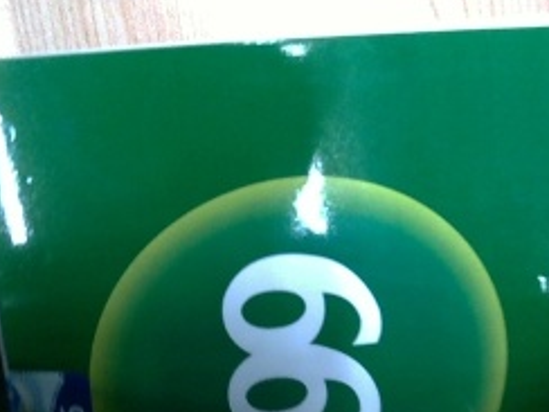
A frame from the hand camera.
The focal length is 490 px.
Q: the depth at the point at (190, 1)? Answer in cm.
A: Looking through the camera, the point at (190, 1) is about 12.4 centimeters away.
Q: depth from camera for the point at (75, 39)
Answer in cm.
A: The point at (75, 39) lies at roughly 12.1 centimeters from the camera.
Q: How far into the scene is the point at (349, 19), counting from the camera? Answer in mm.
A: The point at (349, 19) has a depth from the camera of 132 millimeters.
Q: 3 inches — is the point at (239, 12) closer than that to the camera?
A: no
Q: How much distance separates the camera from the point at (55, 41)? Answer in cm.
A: The estimated depth of the point at (55, 41) from the camera is 12.0 centimeters.
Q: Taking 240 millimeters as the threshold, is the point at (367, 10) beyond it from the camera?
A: no
